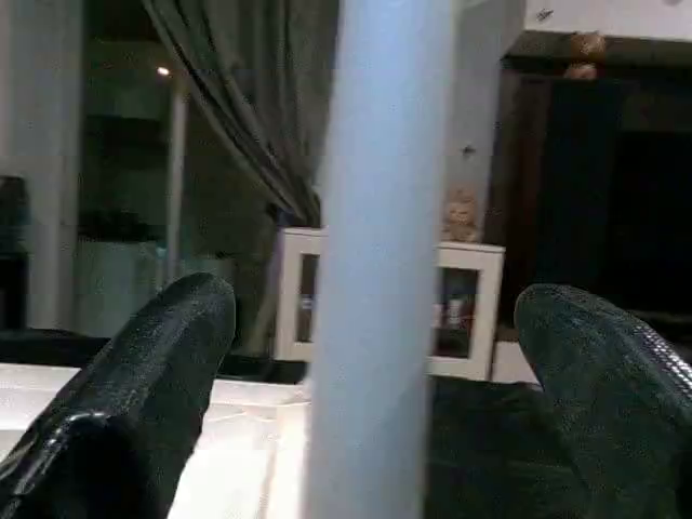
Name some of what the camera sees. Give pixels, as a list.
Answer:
- tabletop [238,433]

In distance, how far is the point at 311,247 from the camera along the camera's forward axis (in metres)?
1.228
